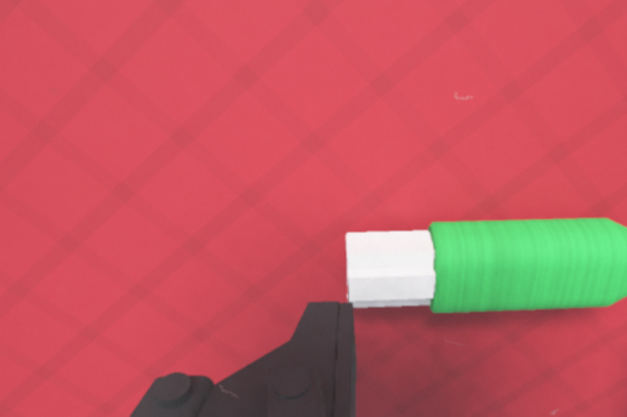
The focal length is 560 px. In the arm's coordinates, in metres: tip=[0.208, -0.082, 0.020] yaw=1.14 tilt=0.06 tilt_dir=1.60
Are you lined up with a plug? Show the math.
Plug: at (497, 266)
Going straight down, the gripper lands at: (525, 295)
Offset right in the picture ~ -0.006 m
Offset up in the picture ~ 0.006 m
Picture right, in the arm's axes = (cos(yaw), sin(yaw)) = (cos(1.14), sin(1.14)) = (0.418, 0.909)
Picture up, in the arm's axes = (-sin(yaw), cos(yaw)) = (-0.909, 0.418)
Move = offset right * picture right + offset up * picture up = -0.006 * (0.418, 0.909) + 0.006 * (-0.909, 0.418) = (-0.008, -0.003) m
Target = tip + move = (0.208, -0.082) + (-0.008, -0.003) = (0.200, -0.085) m
Length of the move = sqrt((-0.008)**2 + (-0.003)**2) = 0.009 m
Lined up (within 0.02 m)? 0.009 < 0.02, so yes
